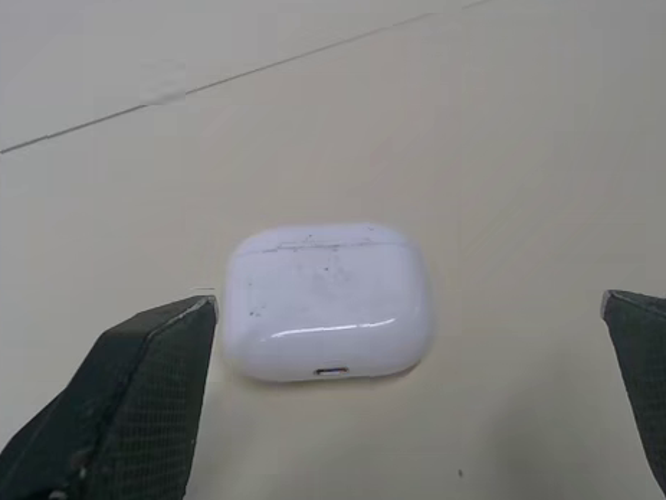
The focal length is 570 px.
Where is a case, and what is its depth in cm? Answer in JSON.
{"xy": [327, 301], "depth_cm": 13.8}
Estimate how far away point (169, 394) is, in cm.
7.5
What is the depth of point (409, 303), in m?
0.141
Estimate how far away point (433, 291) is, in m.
0.169
